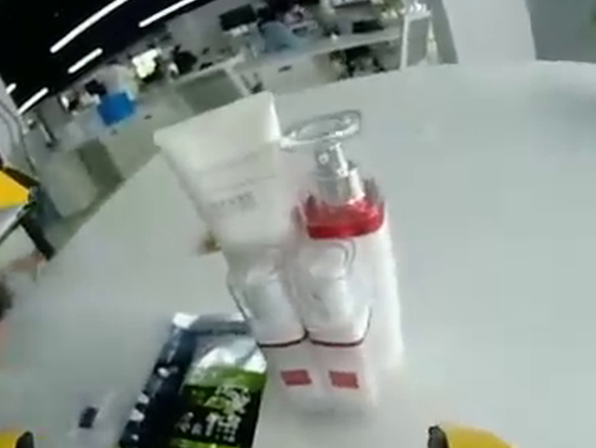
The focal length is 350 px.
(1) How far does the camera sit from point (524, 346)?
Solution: Close to 203 mm.
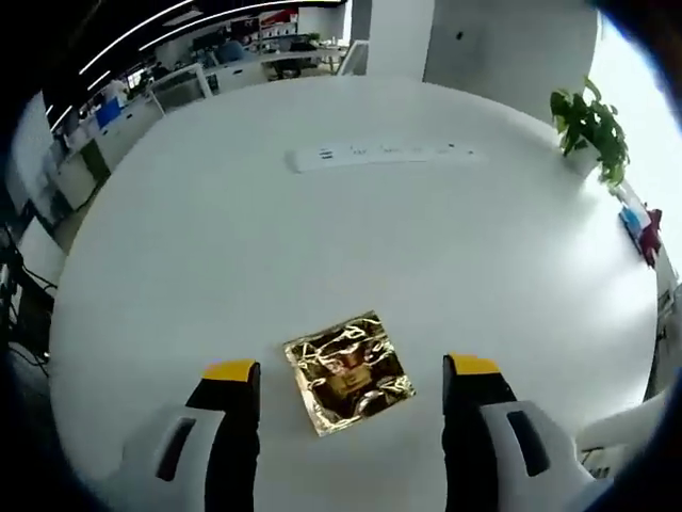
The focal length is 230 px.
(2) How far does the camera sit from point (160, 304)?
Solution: Close to 142 mm.
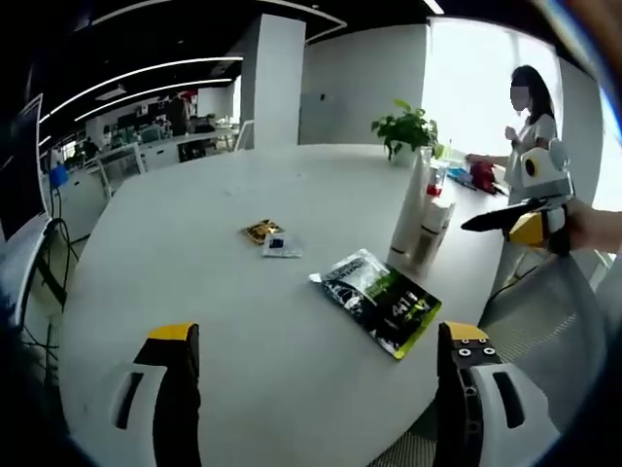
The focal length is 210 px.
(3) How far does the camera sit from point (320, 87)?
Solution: Close to 2917 mm.
